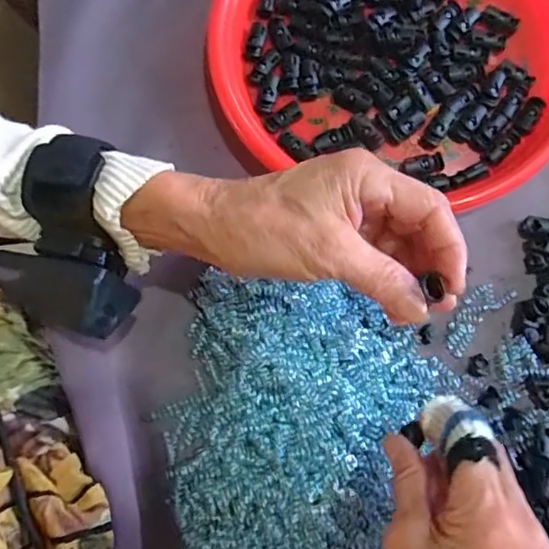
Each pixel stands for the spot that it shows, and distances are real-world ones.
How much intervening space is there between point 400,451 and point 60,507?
0.175 m

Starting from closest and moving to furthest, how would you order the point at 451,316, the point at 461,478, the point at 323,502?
1. the point at 461,478
2. the point at 323,502
3. the point at 451,316

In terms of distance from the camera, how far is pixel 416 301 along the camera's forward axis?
9.58 inches

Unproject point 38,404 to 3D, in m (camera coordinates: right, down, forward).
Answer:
(-0.130, 0.072, 0.331)

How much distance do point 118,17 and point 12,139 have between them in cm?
18.7

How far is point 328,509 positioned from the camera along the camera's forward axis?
0.311 metres

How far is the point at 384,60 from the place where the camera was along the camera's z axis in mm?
363

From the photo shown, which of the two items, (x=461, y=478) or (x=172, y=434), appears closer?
(x=461, y=478)

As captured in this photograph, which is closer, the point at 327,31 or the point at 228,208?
the point at 228,208

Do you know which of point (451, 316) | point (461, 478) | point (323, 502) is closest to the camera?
point (461, 478)

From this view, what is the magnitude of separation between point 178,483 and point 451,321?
0.195m

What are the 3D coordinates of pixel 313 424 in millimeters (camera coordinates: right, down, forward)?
(24, 86, 323)

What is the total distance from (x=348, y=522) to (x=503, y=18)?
0.348 meters

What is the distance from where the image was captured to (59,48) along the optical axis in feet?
1.313

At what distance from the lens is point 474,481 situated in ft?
0.739

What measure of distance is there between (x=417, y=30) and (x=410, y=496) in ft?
0.979

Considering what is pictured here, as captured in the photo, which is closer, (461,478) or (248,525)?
(461,478)

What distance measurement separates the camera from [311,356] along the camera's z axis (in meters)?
0.331

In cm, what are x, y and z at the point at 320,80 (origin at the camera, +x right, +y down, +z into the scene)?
(3.3, -13.7, 37.0)

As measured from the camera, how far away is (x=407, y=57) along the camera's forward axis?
1.189 ft

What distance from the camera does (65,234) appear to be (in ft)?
0.906

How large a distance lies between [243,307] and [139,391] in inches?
3.48

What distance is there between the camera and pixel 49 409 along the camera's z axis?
13.06 inches
